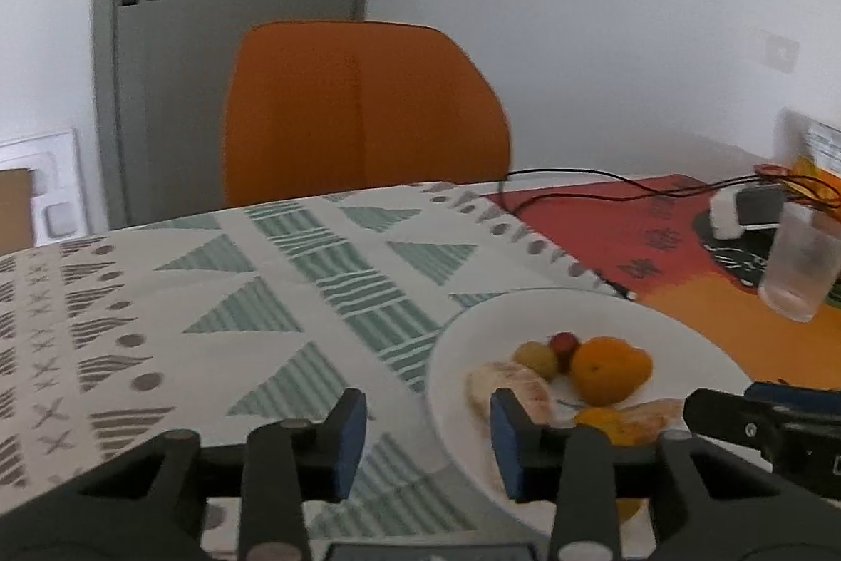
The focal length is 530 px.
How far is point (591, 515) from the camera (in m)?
0.069
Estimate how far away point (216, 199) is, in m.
1.661
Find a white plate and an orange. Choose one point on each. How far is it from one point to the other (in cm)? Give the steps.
White plate: at (489, 332), depth ≈ 32.0 cm
Orange: at (608, 371), depth ≈ 29.2 cm
Difference in the image plane ≈ 7.0 cm
Depth difference = 32.0 - 29.2 = 2.8 cm
Total distance = √(difference in the image plane² + depth difference²) = √(7.0² + 2.8²) = 7.5 cm
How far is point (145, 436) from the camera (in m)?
0.247
